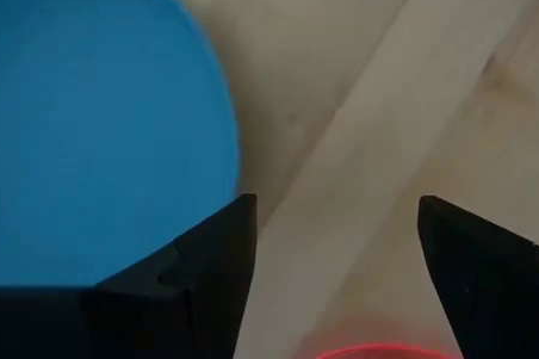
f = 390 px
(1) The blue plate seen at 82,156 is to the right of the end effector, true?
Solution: no
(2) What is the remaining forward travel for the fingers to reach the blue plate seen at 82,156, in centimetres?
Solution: about 8.9 centimetres
